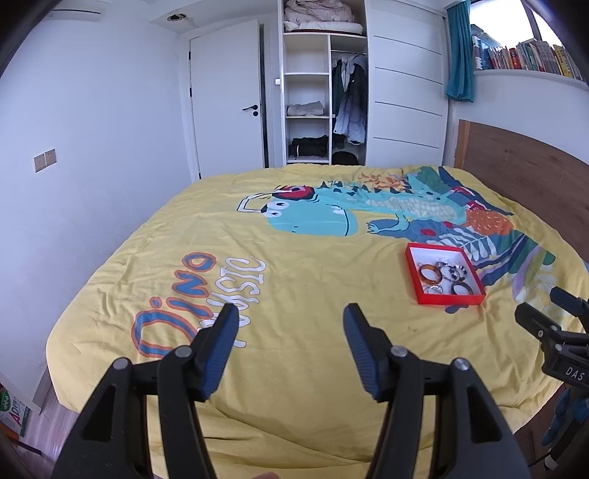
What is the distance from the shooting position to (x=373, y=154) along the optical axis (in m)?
1.60

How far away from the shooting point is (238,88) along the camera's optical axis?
1.72 meters

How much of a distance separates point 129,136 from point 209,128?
92.0cm

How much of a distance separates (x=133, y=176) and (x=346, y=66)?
1933 mm

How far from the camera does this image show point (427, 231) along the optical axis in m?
0.71

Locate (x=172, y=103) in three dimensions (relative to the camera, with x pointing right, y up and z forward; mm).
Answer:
(-1238, 1509, 1755)

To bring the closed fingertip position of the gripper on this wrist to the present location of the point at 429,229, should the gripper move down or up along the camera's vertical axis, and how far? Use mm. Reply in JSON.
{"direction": "up", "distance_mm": 104}

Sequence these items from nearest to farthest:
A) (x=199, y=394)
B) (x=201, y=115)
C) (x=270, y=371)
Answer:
(x=199, y=394)
(x=270, y=371)
(x=201, y=115)

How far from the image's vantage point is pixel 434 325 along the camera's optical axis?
0.40m

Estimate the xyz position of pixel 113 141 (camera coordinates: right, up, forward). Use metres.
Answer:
(-1.321, 0.790, 1.140)

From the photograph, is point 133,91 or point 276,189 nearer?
point 276,189

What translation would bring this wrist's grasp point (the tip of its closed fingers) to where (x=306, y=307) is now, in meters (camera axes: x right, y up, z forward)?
(0.032, -0.092, 0.343)

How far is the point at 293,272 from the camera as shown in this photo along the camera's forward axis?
0.57 m

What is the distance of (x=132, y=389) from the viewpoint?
0.06 meters

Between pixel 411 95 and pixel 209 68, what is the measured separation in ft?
6.29

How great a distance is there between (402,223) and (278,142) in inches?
66.10

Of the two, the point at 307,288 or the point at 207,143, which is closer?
the point at 307,288

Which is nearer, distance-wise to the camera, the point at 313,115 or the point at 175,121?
the point at 313,115

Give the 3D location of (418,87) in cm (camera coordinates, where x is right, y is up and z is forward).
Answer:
(99.6, 127.0, 123.3)

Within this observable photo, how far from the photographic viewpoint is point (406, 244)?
0.65m

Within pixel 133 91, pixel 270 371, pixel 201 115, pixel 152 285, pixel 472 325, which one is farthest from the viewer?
pixel 201 115

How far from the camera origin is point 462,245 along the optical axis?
625mm

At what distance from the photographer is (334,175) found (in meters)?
1.20

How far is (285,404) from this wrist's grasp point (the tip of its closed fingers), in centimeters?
26.3

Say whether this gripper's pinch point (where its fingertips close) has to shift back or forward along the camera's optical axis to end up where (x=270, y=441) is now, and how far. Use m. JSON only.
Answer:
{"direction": "forward", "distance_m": 0.100}

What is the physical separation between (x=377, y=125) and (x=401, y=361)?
1820 mm

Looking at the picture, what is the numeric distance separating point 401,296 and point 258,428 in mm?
412
